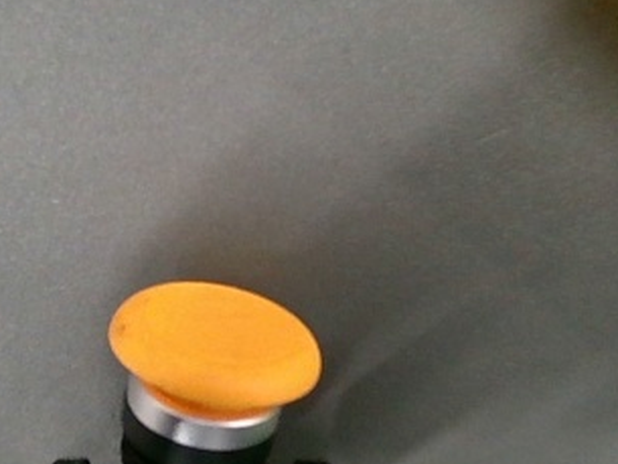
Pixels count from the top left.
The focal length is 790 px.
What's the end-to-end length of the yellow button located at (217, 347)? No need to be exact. 4 cm
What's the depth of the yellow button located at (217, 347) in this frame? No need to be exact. 14 cm
